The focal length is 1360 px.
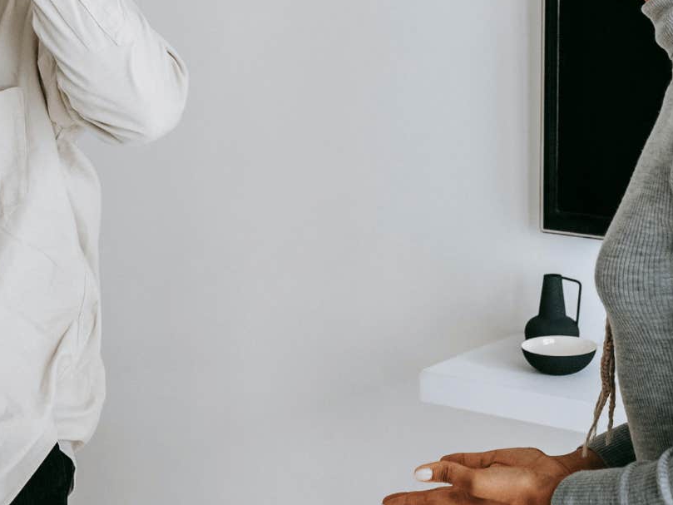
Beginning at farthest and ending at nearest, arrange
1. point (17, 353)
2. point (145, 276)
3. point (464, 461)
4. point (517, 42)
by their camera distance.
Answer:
1. point (145, 276)
2. point (517, 42)
3. point (17, 353)
4. point (464, 461)

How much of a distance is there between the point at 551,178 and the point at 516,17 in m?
0.28

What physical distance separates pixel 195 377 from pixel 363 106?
2.31 ft

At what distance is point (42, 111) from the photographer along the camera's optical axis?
1489 millimetres

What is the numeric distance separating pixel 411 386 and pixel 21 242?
1.17m

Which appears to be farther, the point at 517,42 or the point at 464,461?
the point at 517,42

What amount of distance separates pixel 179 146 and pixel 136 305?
1.19 feet

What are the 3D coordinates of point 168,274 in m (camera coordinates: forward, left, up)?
(2.81, 0.35, -0.04)

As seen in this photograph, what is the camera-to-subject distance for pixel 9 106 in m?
1.46

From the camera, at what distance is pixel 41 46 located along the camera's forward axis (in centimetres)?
148

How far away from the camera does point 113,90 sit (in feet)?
4.32

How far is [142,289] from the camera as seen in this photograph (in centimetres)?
285

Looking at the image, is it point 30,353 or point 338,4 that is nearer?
point 30,353

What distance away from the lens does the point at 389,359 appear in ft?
8.27

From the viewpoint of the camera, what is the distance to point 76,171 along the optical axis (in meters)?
1.56

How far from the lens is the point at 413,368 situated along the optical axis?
2.49 m

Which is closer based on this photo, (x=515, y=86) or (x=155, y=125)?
(x=155, y=125)

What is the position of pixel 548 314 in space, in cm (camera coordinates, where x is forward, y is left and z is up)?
(219, -34, -10)

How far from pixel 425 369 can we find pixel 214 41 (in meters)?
0.87

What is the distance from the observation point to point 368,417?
8.39 ft

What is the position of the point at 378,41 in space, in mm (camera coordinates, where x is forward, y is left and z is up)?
(2440, -76, 380)

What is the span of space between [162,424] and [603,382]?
1768 mm

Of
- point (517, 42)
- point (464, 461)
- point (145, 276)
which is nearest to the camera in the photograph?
point (464, 461)
